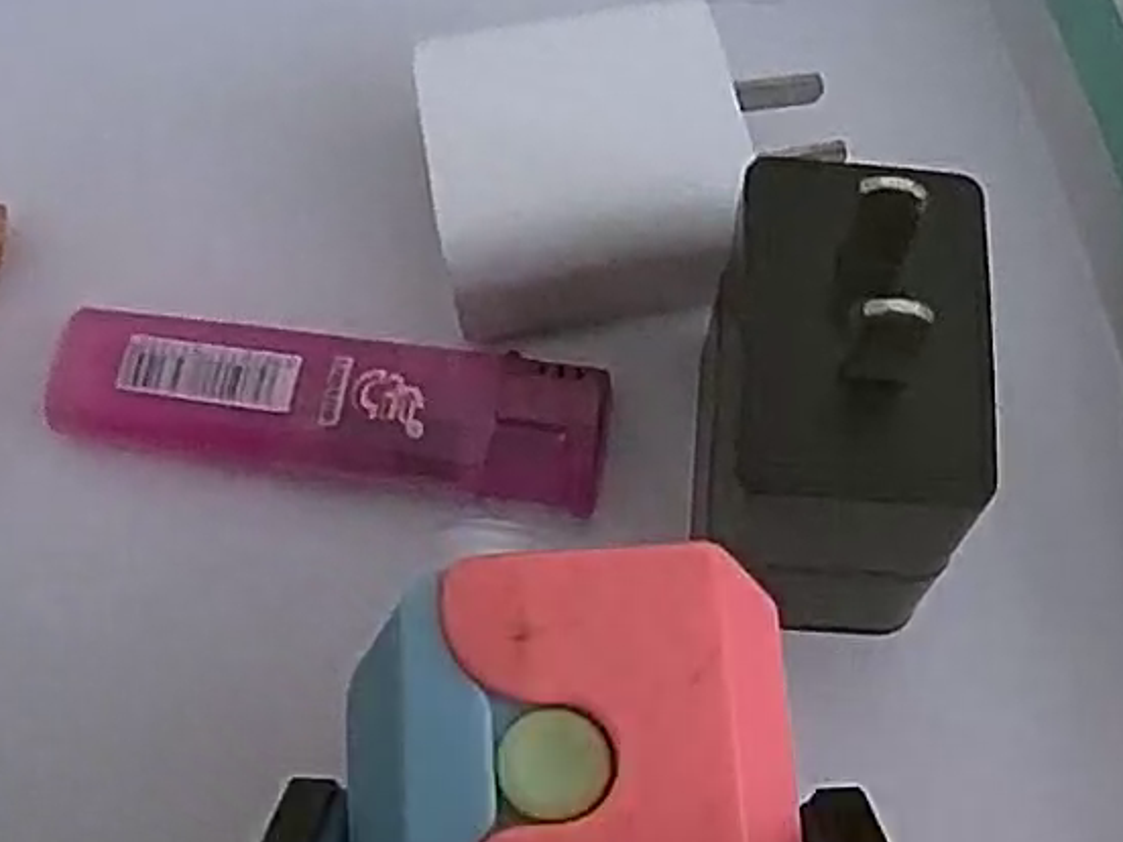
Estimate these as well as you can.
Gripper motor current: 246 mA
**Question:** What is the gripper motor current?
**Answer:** 246 mA

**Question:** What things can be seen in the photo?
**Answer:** A lighter, two plug adapters, and a multicoloured plastic object

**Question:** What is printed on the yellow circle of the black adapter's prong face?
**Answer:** There's no yellow circle there, just two metal prongs.

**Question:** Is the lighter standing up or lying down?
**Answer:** The lighter is lying down on its side.

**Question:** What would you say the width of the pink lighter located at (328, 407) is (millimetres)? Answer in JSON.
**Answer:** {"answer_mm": 20}

